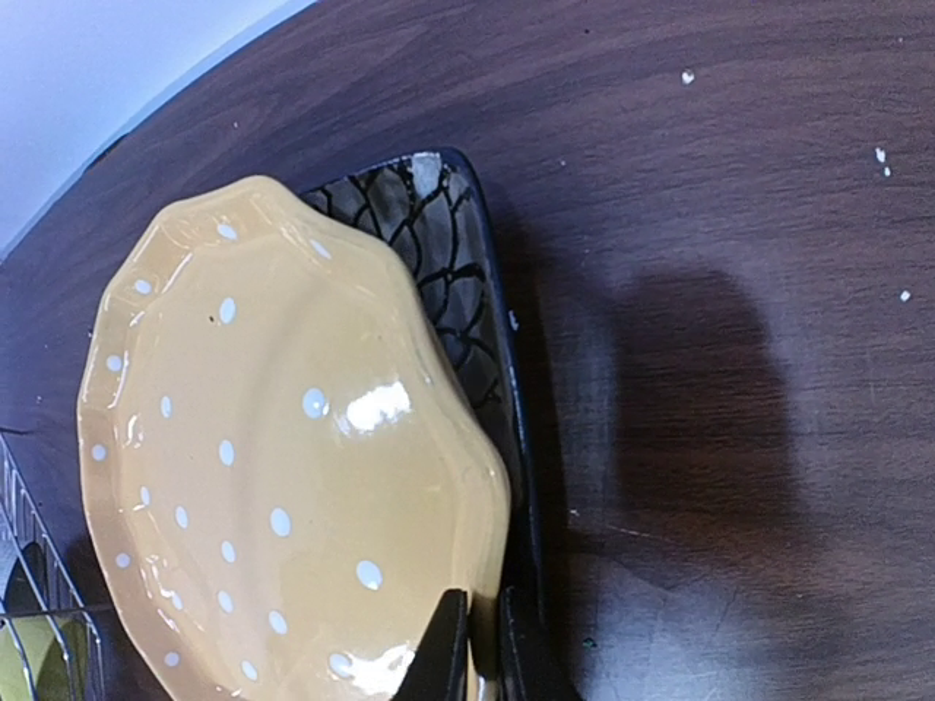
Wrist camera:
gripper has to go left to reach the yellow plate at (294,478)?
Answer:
Yes.
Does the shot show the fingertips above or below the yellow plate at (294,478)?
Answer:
Below.
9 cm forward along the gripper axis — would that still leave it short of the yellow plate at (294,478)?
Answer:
No.
